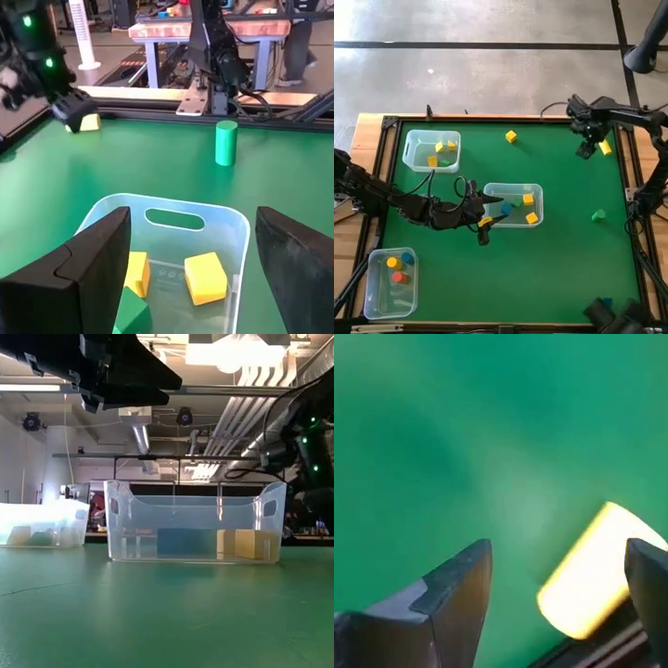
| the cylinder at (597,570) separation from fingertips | 2.7 inches |
